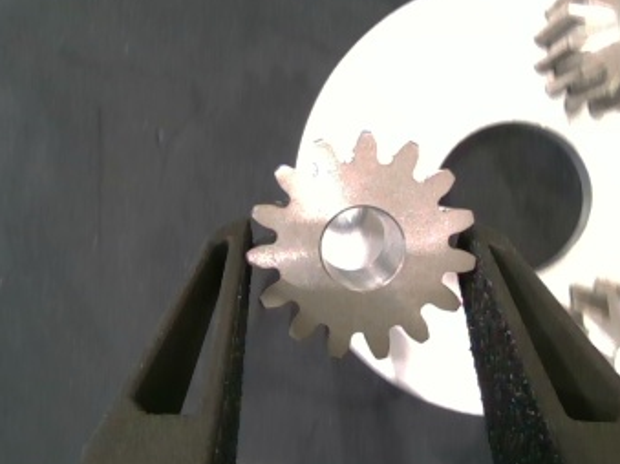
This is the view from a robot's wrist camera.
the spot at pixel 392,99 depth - 0.19 m
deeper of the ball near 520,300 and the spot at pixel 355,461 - ball not found
